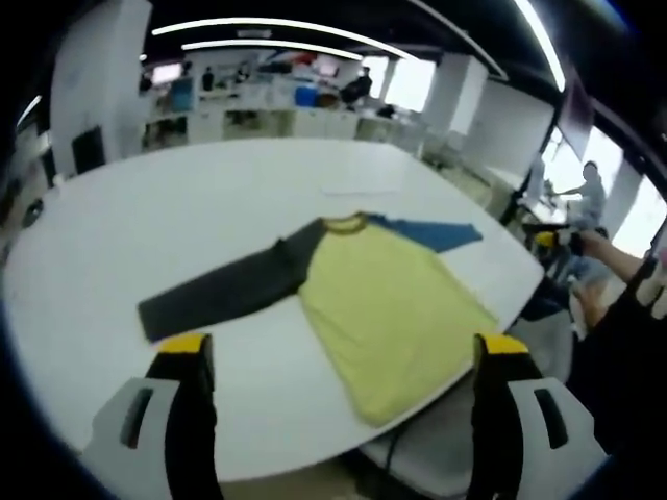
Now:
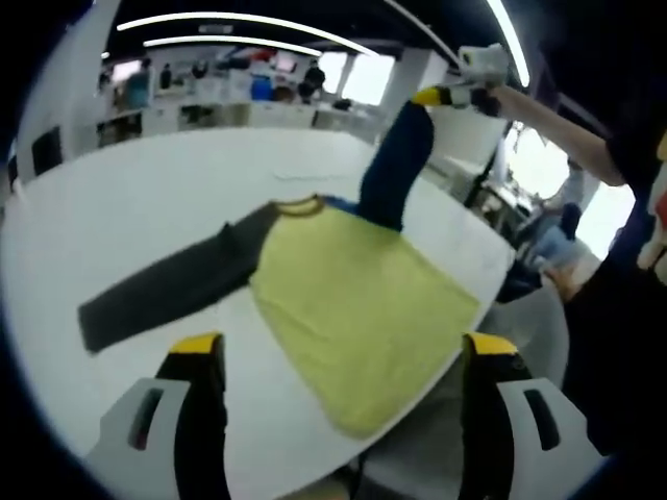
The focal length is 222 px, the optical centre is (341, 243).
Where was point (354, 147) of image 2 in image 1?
[398, 160]
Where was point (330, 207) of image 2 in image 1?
[373, 225]
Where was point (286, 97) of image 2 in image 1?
[330, 103]
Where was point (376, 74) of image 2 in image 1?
[418, 79]
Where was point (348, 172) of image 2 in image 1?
[392, 188]
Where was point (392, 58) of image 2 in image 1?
[432, 63]
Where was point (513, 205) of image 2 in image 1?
[547, 223]
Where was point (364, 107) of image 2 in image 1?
[407, 114]
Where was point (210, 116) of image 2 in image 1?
[254, 119]
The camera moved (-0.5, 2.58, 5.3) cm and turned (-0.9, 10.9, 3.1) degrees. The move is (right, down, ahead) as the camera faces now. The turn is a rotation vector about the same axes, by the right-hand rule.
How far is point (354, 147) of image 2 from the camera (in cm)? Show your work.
Same point in image 1: (398, 160)
Lens distortion: too large to triangulate
Depth ≈ 106.1 cm
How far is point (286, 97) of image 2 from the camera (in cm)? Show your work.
Same point in image 1: (330, 103)
Lens distortion: too large to triangulate
Depth ≈ 205.0 cm
